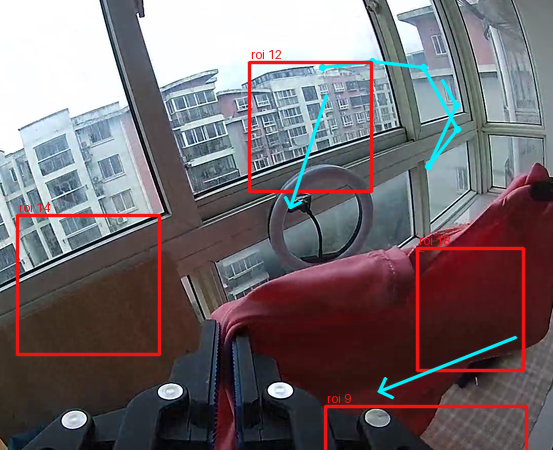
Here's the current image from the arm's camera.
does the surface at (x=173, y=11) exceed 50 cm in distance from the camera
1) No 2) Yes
2) Yes
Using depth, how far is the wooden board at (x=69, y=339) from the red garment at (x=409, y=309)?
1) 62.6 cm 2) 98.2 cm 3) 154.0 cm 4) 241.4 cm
1) 62.6 cm
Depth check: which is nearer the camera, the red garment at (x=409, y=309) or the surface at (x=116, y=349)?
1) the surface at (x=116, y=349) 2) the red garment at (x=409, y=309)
2) the red garment at (x=409, y=309)
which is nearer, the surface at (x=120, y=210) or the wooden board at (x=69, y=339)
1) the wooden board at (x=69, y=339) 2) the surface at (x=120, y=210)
1) the wooden board at (x=69, y=339)
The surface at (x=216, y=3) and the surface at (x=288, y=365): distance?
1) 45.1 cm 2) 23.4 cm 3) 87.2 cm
3) 87.2 cm
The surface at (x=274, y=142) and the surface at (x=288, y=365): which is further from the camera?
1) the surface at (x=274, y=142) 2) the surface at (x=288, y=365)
1) the surface at (x=274, y=142)
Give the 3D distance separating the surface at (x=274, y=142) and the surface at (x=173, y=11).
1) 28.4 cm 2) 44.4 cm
2) 44.4 cm
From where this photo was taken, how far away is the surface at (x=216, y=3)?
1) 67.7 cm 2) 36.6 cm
1) 67.7 cm
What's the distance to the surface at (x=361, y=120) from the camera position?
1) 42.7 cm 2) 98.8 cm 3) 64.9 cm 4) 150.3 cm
2) 98.8 cm
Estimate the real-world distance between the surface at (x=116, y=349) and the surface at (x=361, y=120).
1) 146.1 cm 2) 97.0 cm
2) 97.0 cm
